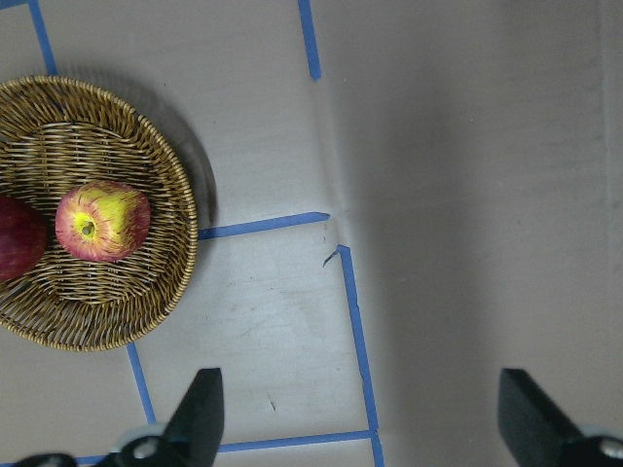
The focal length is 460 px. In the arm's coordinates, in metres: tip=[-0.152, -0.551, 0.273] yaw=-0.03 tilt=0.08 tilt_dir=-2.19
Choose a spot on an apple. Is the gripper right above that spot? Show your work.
Apple: pixel (102, 216)
Spot straight below the gripper: (351, 195)
Gap right in the image ≈ -0.198 m
Gap up in the image ≈ -0.002 m
Image right, in the arm's axes = (cos(yaw), sin(yaw)) = (cos(-0.03), sin(-0.03)) = (1.000, -0.030)
Image up, in the arm's axes = (-sin(yaw), cos(yaw)) = (0.030, 1.000)
Move = gap right * image right + gap up * image up = -0.198 * (1.000, -0.030) + (-0.002) * (0.030, 1.000) = (-0.198, 0.004) m
Goal = tip + move = (-0.152, -0.551) + (-0.198, 0.004) = (-0.350, -0.547) m
Length of the move = sqrt((-0.198)^2 + 0.004^2) = 0.198 m
Lined up (within 0.02 m)? 0.198 >= 0.02, so no
